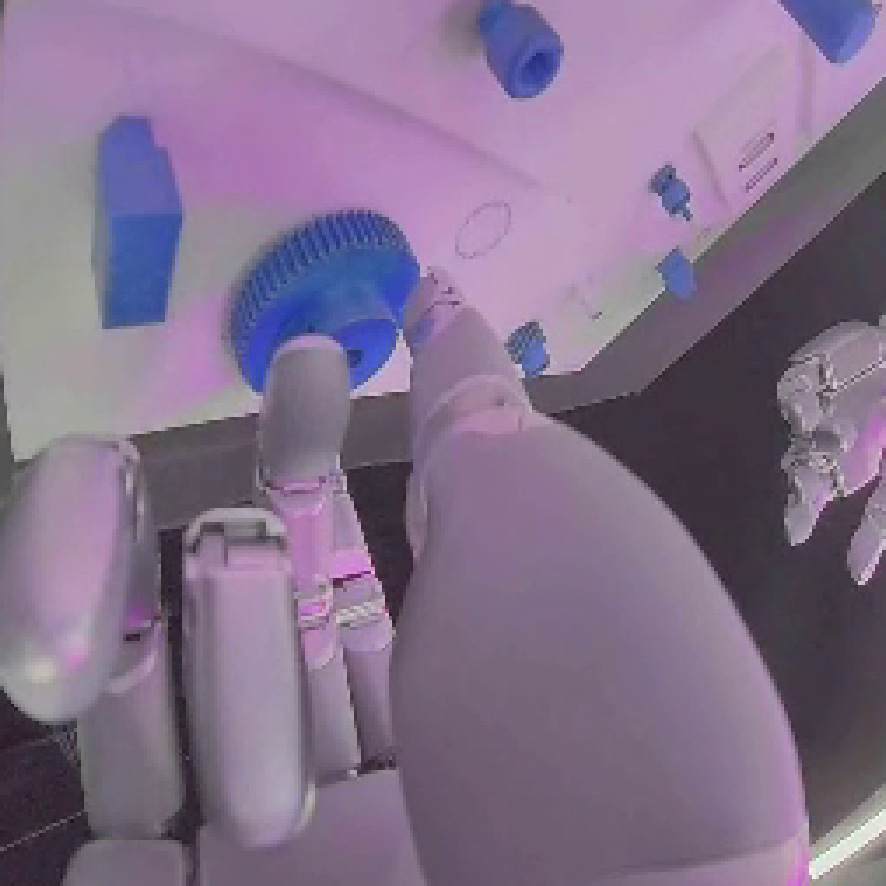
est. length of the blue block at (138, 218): 3.0 cm
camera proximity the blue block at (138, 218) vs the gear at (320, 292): The blue block
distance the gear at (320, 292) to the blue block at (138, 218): 6.3 cm
